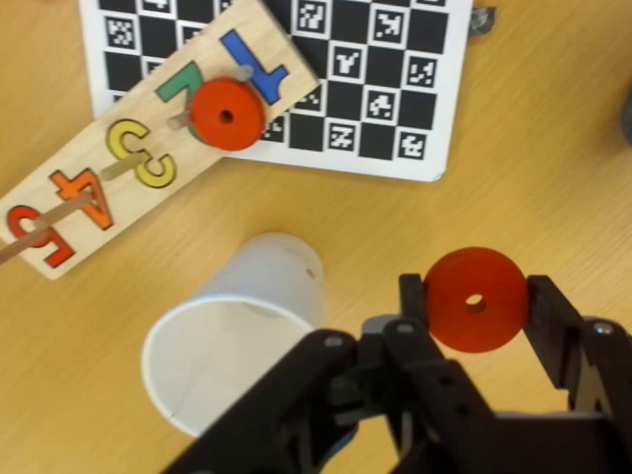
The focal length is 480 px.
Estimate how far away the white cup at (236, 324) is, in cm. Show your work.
True span ≈ 12.2 cm
Endpoints: (152, 400), (317, 254)
Apparent span = sqrt((317 - 152)^2 + (400 - 254)^2) = 220 px
Depth = focal length * true span / apparent span = 480 * 12.2 / 220 = 26.6 cm
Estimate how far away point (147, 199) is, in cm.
27.8
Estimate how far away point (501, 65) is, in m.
0.28
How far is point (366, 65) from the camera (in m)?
0.26
